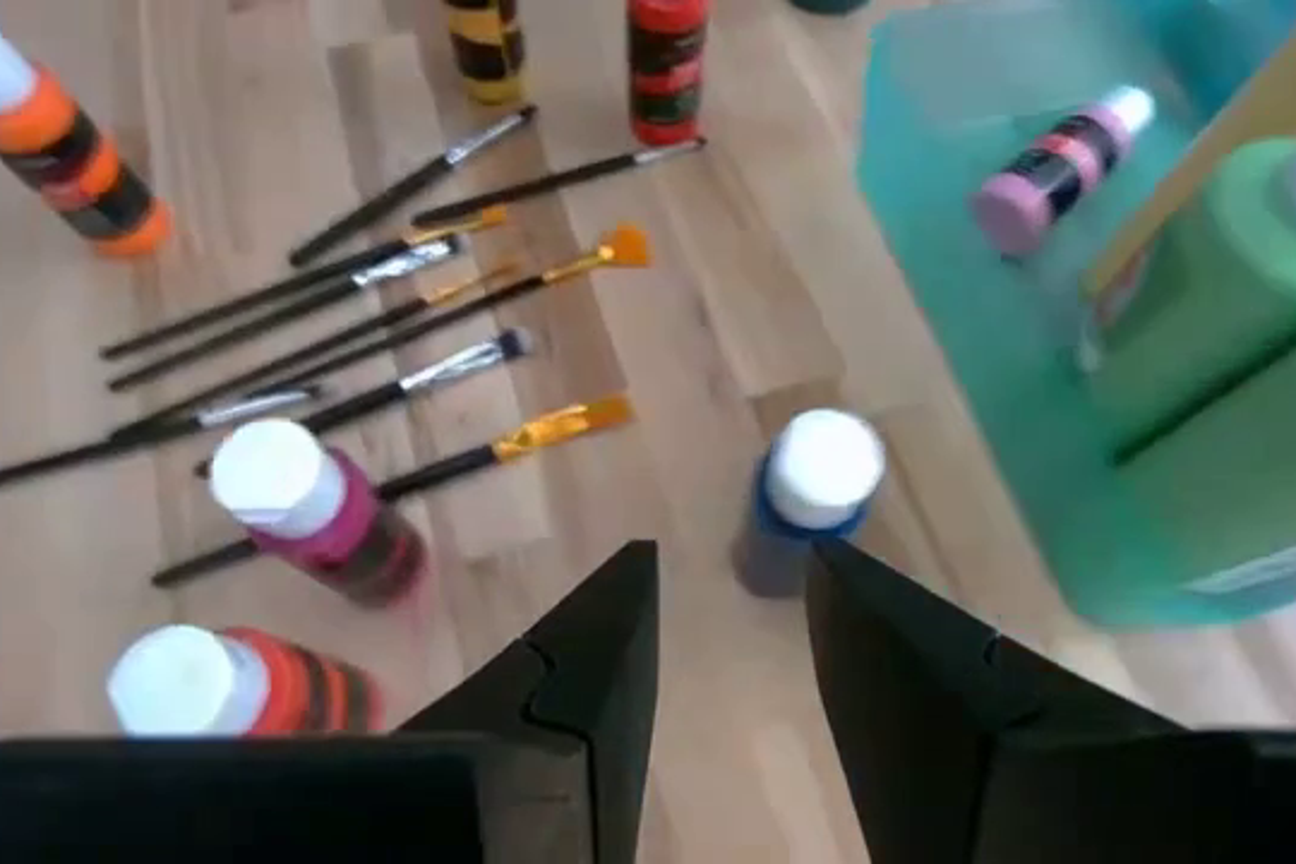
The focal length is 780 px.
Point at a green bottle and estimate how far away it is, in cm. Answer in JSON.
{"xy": [1287, 248], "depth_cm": 18.0}
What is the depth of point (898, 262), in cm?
34.2
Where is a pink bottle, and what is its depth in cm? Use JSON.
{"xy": [289, 483], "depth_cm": 19.3}
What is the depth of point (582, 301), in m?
0.33
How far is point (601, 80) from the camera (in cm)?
38.4
